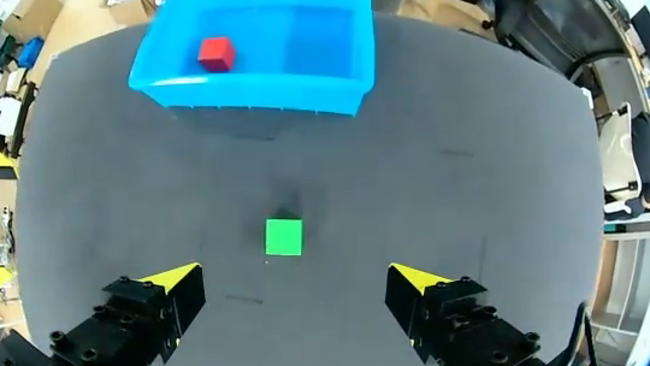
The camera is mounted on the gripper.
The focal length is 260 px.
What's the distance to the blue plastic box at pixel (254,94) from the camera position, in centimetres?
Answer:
21.5
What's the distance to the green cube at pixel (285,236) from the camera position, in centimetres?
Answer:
20.2
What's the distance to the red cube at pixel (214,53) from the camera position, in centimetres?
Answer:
22.9
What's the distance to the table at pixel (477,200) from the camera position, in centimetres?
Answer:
22.5
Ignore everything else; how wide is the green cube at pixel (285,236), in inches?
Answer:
1.2
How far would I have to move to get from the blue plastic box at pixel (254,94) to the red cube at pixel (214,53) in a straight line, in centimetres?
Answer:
7.4
